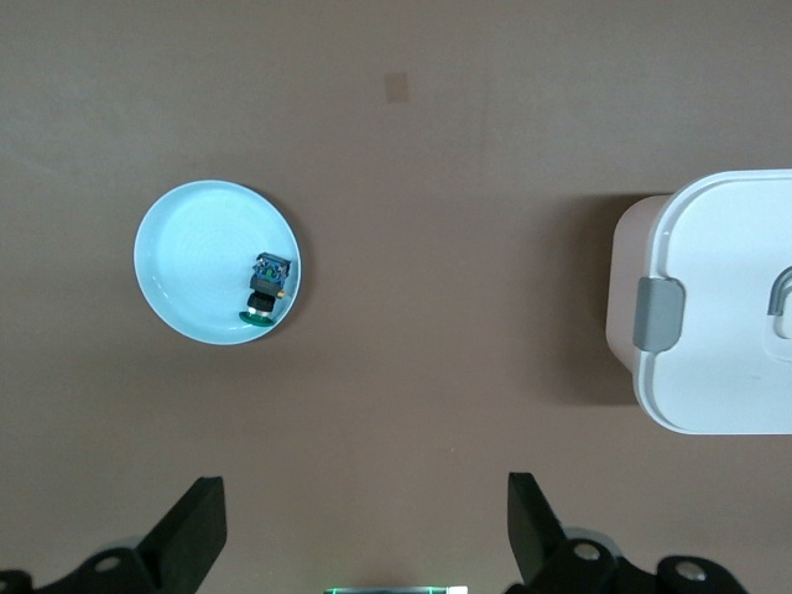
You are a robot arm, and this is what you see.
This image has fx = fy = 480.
- Determine the physical width of the blue plate. Answer in inches. Answer in a sentence.
- Side to side, the width of the blue plate is about 7.3 inches.
- From where this photo was taken, how far away is the blue plate, in inches? Answer in a sentence.
- Measured from the camera, the blue plate is 21.4 inches away.
